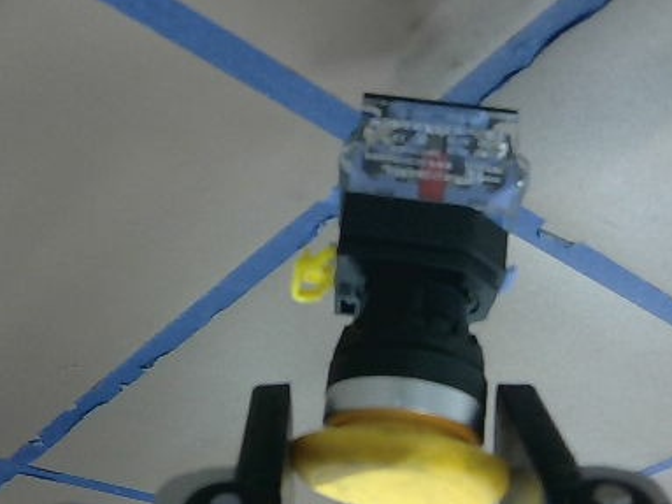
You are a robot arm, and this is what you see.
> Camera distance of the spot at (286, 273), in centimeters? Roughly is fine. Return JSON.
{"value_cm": 25}
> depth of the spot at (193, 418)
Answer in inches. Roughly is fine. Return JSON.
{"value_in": 13}
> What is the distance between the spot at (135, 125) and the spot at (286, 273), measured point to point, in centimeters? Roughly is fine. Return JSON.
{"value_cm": 7}
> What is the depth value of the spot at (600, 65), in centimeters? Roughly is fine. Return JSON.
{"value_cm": 19}
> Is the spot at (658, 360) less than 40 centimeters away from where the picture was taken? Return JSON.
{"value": true}
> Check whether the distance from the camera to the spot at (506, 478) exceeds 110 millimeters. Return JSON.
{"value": true}
